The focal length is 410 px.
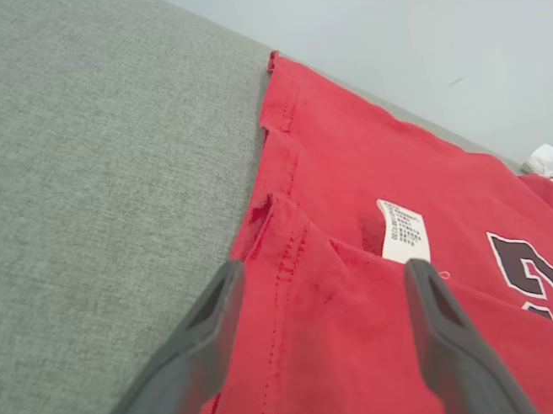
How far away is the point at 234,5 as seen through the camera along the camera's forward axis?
1.577 ft

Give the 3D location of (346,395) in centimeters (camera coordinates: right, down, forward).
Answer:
(2.4, 6.4, 13.0)

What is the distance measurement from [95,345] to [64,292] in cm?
2.0

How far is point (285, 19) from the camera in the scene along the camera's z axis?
486 mm

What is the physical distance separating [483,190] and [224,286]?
251mm

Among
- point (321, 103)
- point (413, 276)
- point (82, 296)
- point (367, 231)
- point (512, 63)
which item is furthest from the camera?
point (512, 63)

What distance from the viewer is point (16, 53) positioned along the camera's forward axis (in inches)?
7.83

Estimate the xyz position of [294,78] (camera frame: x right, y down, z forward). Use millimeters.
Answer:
(13, -81, 272)

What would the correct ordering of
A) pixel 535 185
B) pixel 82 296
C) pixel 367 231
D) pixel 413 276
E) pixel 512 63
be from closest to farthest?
pixel 413 276 < pixel 82 296 < pixel 367 231 < pixel 535 185 < pixel 512 63

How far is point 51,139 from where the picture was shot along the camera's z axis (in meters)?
0.168

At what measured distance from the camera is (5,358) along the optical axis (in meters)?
0.110

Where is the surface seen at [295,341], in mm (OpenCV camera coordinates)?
(7, 47, 139)

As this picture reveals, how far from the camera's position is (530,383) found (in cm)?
16.2

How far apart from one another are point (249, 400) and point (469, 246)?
0.531 feet

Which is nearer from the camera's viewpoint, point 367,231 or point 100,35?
point 367,231

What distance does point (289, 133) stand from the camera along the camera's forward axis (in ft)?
0.741

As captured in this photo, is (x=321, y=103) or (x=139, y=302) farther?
(x=321, y=103)

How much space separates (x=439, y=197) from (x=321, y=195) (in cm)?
9.5

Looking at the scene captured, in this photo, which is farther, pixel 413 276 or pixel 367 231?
pixel 367 231

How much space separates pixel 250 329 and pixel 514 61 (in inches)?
20.48

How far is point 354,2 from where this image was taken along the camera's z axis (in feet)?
1.541

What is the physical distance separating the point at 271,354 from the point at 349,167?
0.134 meters

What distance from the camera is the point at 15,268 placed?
0.128 metres
